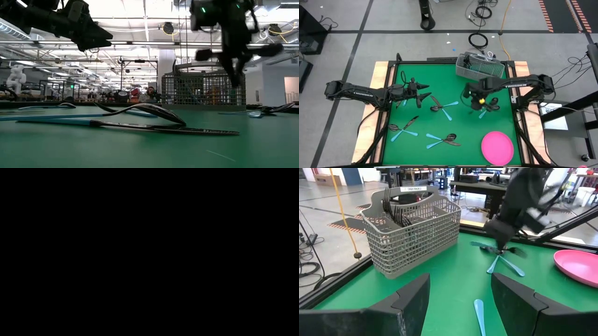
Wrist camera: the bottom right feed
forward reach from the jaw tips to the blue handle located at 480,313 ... 0.160 m.
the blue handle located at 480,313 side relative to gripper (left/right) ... Right.
